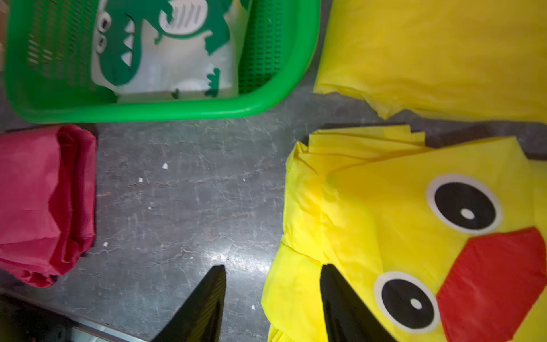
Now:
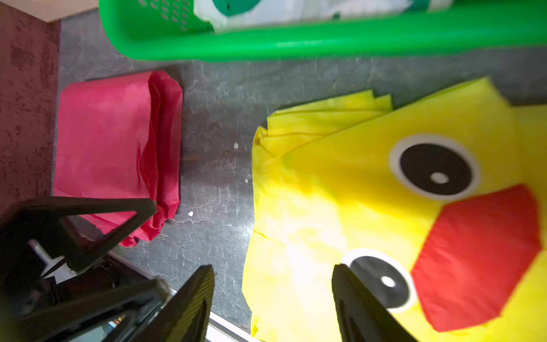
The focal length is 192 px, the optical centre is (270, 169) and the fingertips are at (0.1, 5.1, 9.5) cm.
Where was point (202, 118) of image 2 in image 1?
[113, 159]
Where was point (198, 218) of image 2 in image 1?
[112, 247]
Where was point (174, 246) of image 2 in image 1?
[91, 277]
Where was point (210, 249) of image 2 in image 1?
[123, 274]
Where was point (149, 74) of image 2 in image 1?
[57, 128]
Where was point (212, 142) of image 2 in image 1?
[121, 178]
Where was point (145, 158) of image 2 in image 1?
[55, 199]
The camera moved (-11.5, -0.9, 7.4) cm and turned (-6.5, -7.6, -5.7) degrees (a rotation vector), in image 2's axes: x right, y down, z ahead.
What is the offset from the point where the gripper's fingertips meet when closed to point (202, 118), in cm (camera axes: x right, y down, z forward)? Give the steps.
Match in image 1: (113, 159)
Lens distortion: small
With the camera's turn undone = (113, 159) rotated by (6.5, 7.6, 5.7) degrees = (152, 126)
Shift in x = 152 − 202 = -50 px
Pixels from centre = 152 − 270 = -118 px
Depth = (focal length × move right − pixels from centre × move ahead) ÷ shift = (192 × (-11.5) − (-118) × 7.4) ÷ (-50) = (-2208 − (-873.2)) ÷ (-50) = -1334.8 ÷ (-50) = 26.7 cm
Right of the camera ≈ -9.5 cm
Down from the camera ≈ -6.7 cm
Offset = (right, down, depth) − fingertips = (-9.5, -6.7, 26.7) − (0.1, 5.1, 9.5) = (-9.6, -11.8, 17.2) cm
Would the fingertips close on that exact spot? no
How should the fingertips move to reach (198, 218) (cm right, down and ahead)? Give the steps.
Match in image 1: (112, 247)
Lens distortion: small
With the camera's turn undone = (112, 247) rotated by (6.5, 7.6, 5.7) degrees = (150, 204)
Shift in x = 150 − 198 = -48 px
Pixels from centre = 150 − 270 = -120 px
Depth = (focal length × move right − pixels from centre × move ahead) ÷ shift = (192 × (-11.5) − (-120) × 7.4) ÷ (-48) = (-2208 − (-888)) ÷ (-48) = -1320 ÷ (-48) = 27.5 cm
Right of the camera ≈ -10.3 cm
Down from the camera ≈ 6.6 cm
Offset = (right, down, depth) − fingertips = (-10.3, 6.6, 27.5) − (0.1, 5.1, 9.5) = (-10.4, 1.5, 18.0) cm
Would the fingertips close on that exact spot? no
